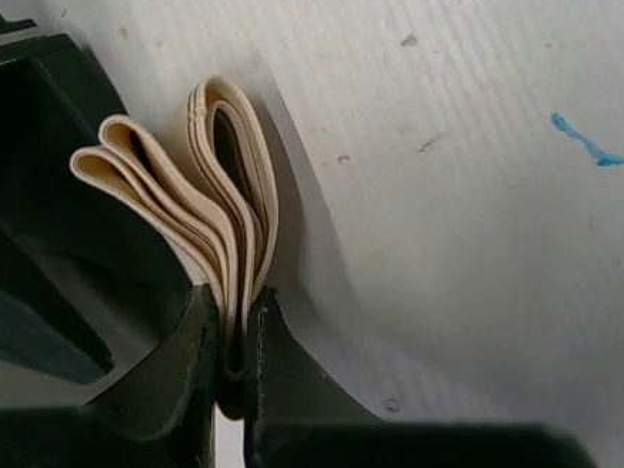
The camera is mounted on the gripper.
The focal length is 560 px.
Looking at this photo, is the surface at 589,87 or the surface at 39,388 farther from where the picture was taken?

The surface at 39,388

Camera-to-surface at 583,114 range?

About 4.5 inches

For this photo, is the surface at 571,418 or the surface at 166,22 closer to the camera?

The surface at 571,418

